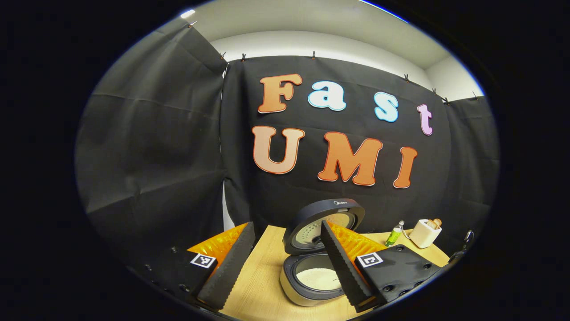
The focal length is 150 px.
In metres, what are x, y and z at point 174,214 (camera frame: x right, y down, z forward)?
(-0.529, 0.284, 0.487)

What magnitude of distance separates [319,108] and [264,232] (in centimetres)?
90.1

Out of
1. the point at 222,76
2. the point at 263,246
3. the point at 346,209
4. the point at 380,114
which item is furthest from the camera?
the point at 222,76

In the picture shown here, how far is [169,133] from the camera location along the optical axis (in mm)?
486

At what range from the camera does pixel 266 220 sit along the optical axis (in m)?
0.959

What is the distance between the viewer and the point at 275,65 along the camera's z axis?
80.8 cm

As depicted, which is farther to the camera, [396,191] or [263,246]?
[396,191]

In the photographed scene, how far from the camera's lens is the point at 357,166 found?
751 mm

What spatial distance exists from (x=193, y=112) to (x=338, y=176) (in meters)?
0.937

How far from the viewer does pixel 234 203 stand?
100.3cm

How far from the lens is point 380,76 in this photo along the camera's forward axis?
656 mm

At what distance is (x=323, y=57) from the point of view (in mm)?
736

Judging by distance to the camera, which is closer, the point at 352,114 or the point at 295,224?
the point at 295,224

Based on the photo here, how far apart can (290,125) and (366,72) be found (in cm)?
73.3

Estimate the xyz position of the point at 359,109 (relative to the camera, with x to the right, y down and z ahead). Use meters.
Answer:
(0.455, -0.367, 0.724)

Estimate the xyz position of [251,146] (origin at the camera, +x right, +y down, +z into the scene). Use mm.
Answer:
(-226, -127, 934)

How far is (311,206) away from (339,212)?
7.8cm

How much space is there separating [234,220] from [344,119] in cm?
116.2

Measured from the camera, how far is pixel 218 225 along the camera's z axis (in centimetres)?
92.0

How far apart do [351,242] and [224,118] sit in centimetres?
103.0

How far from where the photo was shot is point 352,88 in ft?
2.363

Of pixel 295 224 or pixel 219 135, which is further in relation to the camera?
pixel 219 135

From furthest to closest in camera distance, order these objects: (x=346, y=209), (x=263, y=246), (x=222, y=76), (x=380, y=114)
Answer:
(x=222, y=76) > (x=380, y=114) > (x=263, y=246) > (x=346, y=209)
